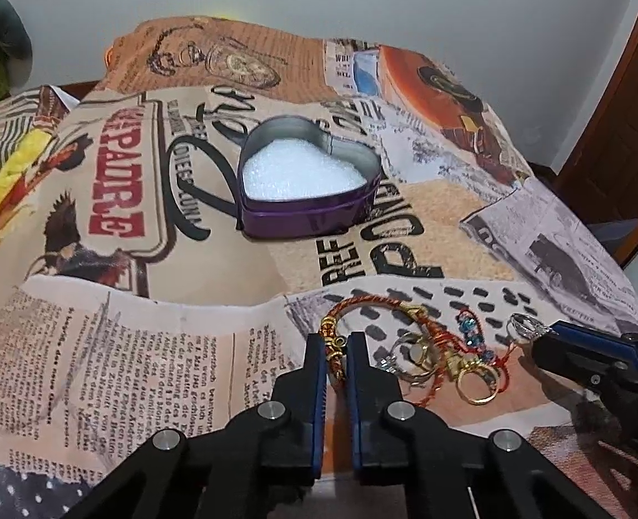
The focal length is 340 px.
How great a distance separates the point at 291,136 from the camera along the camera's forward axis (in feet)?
0.84

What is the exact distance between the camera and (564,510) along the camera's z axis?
3.9 centimetres

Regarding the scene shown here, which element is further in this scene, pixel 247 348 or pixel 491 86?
pixel 491 86

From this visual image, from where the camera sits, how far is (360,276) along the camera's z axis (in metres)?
0.18

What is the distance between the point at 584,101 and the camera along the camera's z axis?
146.4 cm

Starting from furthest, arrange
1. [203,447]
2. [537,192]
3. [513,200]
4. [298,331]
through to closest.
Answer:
1. [537,192]
2. [513,200]
3. [298,331]
4. [203,447]

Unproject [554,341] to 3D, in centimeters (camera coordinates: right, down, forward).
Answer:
(11.0, 3.9, 12.9)

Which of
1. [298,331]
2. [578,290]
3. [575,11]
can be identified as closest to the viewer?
[298,331]

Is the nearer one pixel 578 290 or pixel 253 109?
pixel 578 290

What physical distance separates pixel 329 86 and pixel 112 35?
1.10 m

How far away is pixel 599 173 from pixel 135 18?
2459mm

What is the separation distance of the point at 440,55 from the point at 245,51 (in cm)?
113.6

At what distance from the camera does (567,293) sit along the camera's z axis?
0.23 m

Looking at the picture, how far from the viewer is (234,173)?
0.826 ft

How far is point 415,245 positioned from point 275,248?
8.7cm

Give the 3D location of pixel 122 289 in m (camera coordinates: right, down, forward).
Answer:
(-0.107, 0.016, 0.163)

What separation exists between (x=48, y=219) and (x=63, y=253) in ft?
0.17

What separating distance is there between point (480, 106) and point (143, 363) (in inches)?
28.77

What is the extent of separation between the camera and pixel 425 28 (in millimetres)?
1166

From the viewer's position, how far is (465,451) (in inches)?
2.55

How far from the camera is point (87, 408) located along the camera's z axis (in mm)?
110

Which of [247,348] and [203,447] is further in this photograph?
[247,348]

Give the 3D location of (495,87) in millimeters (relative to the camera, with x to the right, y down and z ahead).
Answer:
(886, -875, 1410)
